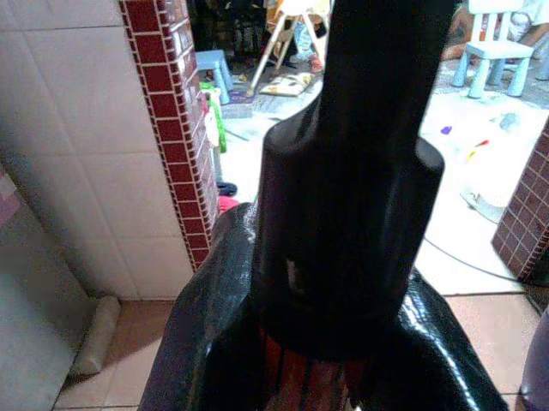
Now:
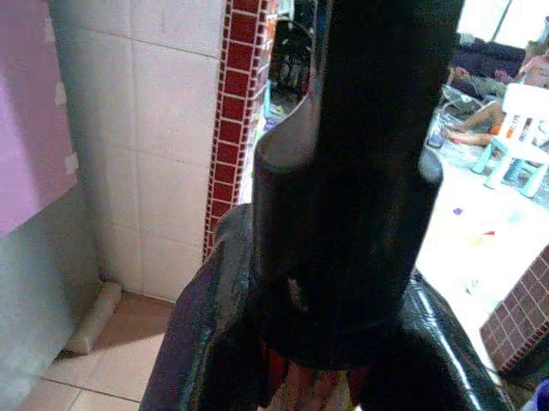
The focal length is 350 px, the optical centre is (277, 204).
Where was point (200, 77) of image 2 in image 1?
[110, 53]
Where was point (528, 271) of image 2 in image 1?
[527, 169]
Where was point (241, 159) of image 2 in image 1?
[187, 132]
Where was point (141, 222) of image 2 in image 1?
[111, 227]
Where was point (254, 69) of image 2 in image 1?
[164, 27]
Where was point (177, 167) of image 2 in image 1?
[125, 159]
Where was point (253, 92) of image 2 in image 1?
[173, 53]
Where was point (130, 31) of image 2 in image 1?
[16, 21]
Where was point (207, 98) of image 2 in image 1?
[126, 74]
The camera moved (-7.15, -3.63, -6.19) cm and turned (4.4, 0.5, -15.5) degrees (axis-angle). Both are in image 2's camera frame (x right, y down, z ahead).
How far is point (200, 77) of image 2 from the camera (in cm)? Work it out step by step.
In image 1: (110, 53)
Lens distortion: small
With the camera's turn undone = (110, 53) rotated by (-4.4, -0.5, 15.5) degrees = (154, 45)
Shift in x = 154 - 200 = -46 px
Pixels from centre = 154 - 277 = -123 px
Depth = (focal length * move right - pixels from centre * move ahead) / shift = (350 * (-7.15) - (-123) * (-6.19)) / (-46) = (-2502.5 - 761.37) / (-46) = -3263.87 / (-46) = 71.0 cm
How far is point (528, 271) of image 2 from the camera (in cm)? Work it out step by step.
In image 1: (527, 169)
Lens distortion: small
With the camera's turn undone = (527, 169) rotated by (-4.4, -0.5, 15.5) degrees = (520, 263)
Shift in x = 520 - 528 = -8 px, too small to triangulate
Depth ~ 103.6 cm
